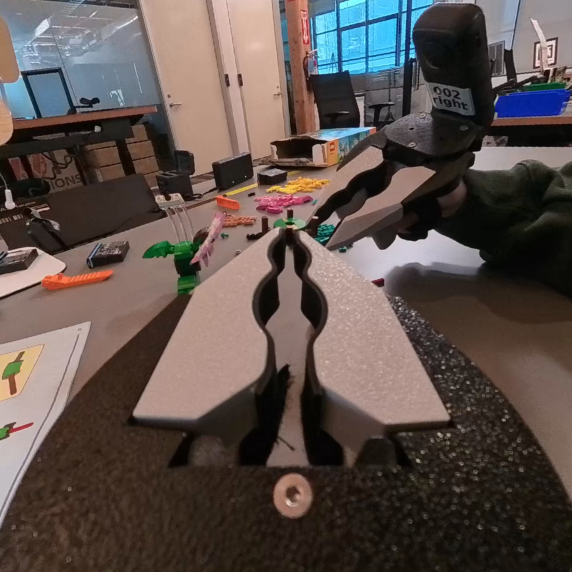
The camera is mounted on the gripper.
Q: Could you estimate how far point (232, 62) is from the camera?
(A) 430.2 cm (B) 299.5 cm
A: (A)
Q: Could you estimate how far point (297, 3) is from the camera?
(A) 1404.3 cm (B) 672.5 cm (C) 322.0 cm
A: (C)
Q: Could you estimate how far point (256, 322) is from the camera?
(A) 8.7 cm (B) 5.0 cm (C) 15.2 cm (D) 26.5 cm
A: (A)
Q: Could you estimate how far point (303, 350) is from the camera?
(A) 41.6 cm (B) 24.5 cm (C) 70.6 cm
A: (B)
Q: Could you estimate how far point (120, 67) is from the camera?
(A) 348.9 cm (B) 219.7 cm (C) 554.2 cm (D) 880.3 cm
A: (A)
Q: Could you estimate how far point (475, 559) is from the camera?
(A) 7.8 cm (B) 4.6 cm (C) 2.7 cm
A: (B)
